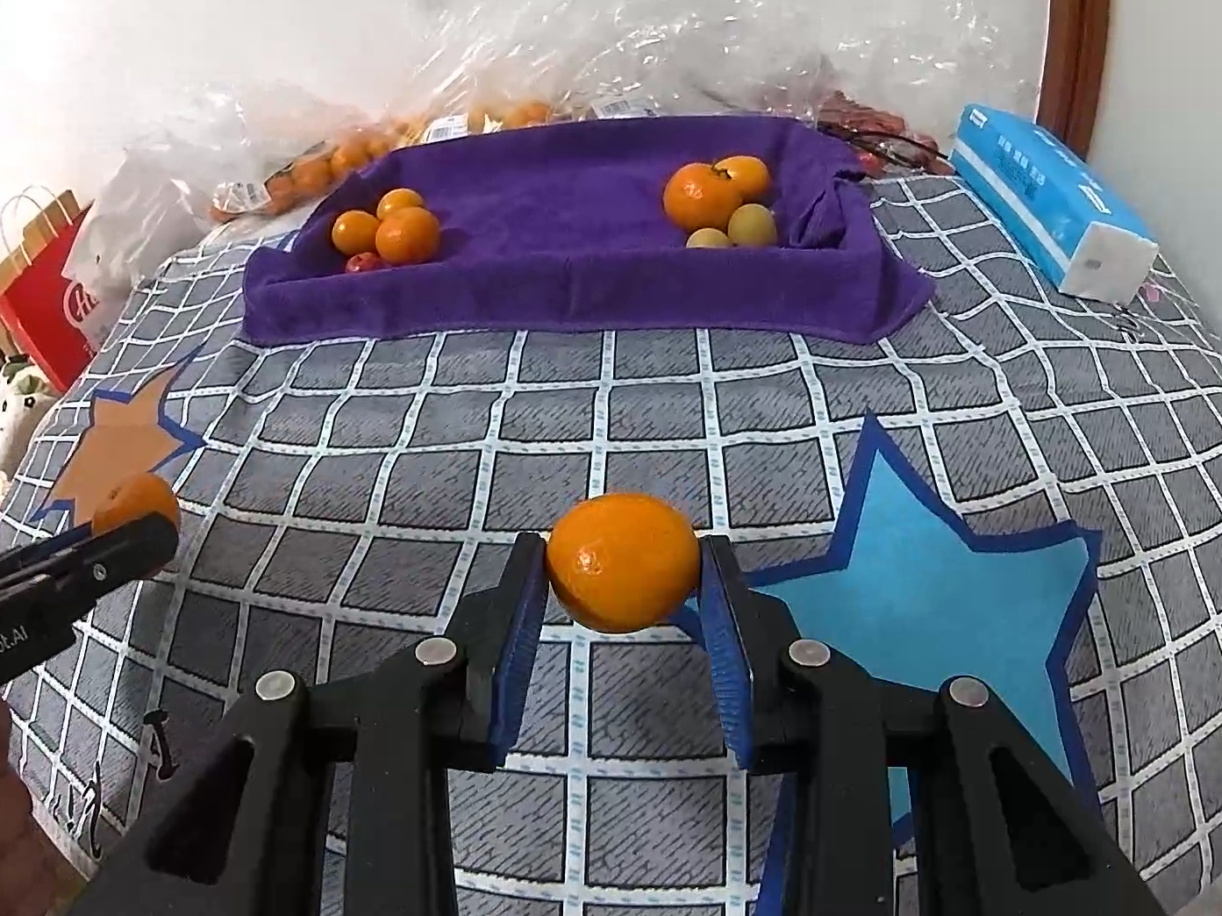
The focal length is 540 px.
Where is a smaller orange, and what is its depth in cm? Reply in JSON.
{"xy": [624, 562], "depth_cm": 10.6}
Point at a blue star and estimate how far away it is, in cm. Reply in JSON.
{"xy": [938, 597], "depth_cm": 14.3}
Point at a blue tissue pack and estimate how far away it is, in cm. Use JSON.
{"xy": [1052, 203], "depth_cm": 22.6}
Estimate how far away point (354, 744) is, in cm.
6.3
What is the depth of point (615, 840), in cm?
11.0
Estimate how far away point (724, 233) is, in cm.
26.0
